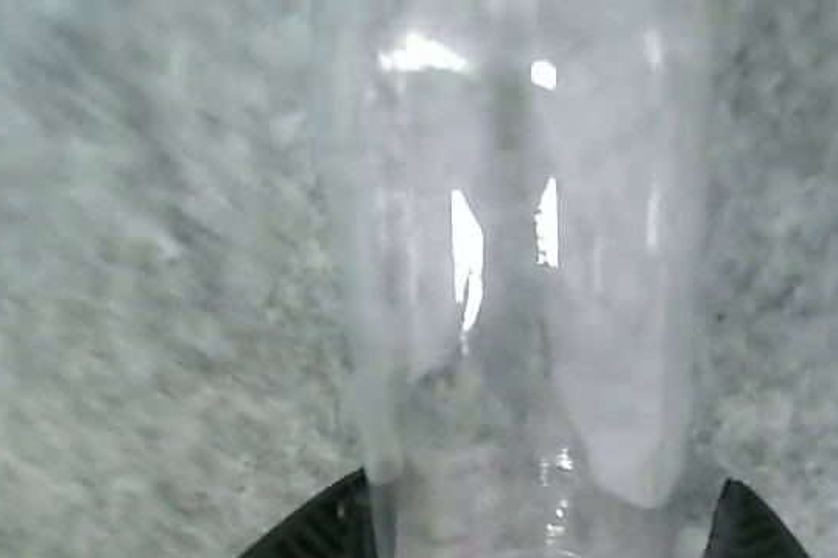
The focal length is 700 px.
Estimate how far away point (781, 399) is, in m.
0.120
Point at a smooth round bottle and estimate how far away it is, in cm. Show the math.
Location: (519, 312)
Opposite edges: (355, 374), (695, 374)
Apparent span = 695 − 355 = 340 px
Real span ≈ 5.6 cm
Depth = focal length × real span / apparent span = 700 × 5.6 / 340 = 11.5 cm
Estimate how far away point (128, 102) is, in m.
0.101
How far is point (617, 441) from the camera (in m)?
0.116
